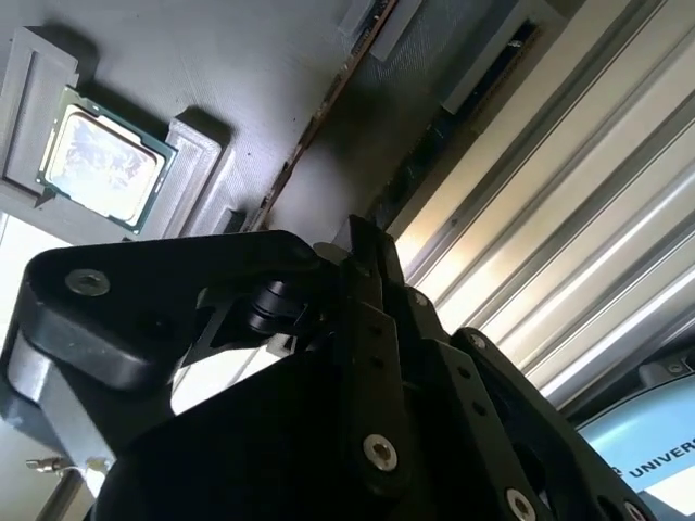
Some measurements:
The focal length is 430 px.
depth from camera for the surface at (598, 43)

about 141 millimetres

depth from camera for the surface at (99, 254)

about 80 millimetres

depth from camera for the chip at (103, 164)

about 141 millimetres

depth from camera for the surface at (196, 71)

about 138 millimetres

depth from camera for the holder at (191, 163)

about 144 millimetres

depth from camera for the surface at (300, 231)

about 166 millimetres

